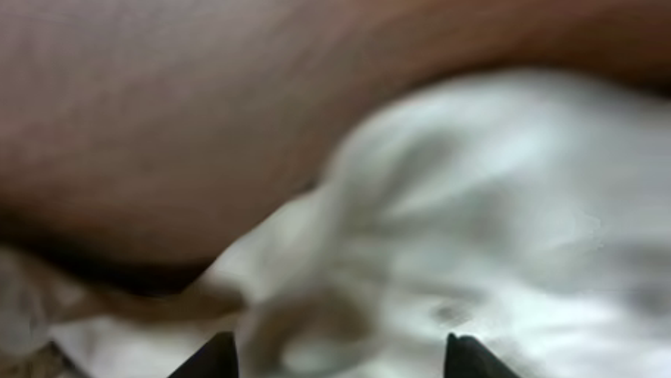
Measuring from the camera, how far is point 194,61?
0.110 meters

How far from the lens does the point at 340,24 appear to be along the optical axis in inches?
3.68

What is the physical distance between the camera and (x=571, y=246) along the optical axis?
4.19 inches

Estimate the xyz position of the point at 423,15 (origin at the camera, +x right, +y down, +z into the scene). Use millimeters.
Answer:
(16, -32, 87)

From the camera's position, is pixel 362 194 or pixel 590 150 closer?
pixel 590 150

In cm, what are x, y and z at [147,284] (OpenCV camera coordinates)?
(-6.9, 3.5, 17.9)

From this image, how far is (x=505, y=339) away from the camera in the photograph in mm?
133

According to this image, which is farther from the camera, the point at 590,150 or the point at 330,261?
the point at 330,261

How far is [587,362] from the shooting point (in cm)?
12.7

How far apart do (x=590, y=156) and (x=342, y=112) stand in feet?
0.170

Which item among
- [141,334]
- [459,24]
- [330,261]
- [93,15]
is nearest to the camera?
[459,24]

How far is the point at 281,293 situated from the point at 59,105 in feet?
0.275

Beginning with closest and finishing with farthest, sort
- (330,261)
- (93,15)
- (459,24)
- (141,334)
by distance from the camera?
(459,24) → (93,15) → (330,261) → (141,334)

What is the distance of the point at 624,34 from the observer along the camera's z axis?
7.8 centimetres

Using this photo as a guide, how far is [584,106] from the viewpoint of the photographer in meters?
0.086

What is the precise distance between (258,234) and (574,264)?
8.4 cm

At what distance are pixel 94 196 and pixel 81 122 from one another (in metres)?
0.030

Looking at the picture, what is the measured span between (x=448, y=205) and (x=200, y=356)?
62 mm

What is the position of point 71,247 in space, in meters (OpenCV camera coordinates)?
(-0.097, 0.022, 0.179)

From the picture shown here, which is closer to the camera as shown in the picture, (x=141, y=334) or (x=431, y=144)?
(x=431, y=144)

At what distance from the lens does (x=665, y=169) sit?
0.288ft

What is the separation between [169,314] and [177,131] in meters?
0.089

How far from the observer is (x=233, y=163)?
0.127m
